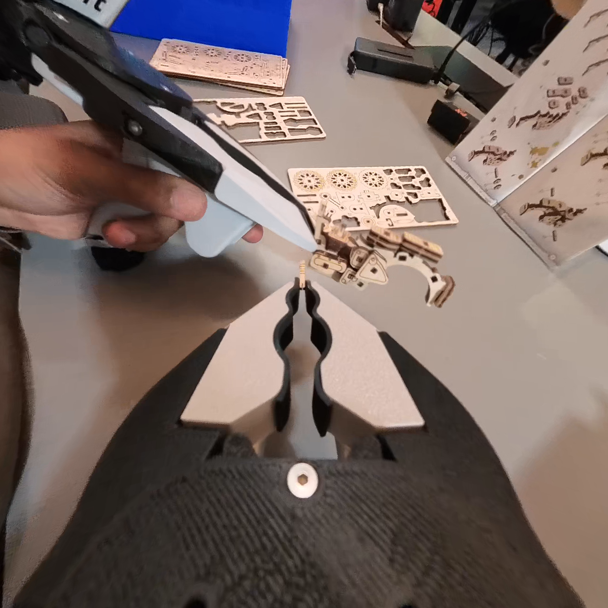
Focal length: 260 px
Query: Looking at this photo, what's the depth of point column 205, row 53?
Result: About 35.0 centimeters
Query: From the camera, how far is point column 198, row 327?
Result: About 18.1 centimeters
Query: What's the camera depth reading for point column 237, row 170?
Result: About 12.6 centimeters
Query: Under 10 centimeters from the camera, point column 580, row 93? Answer yes or no.
Result: No
Query: Which sits in front relative to the camera, point column 513, row 411 or point column 379, row 455?
Result: Point column 379, row 455
Query: the camera and point column 117, row 268 less than 10 centimeters apart? Answer yes or no.
Result: No
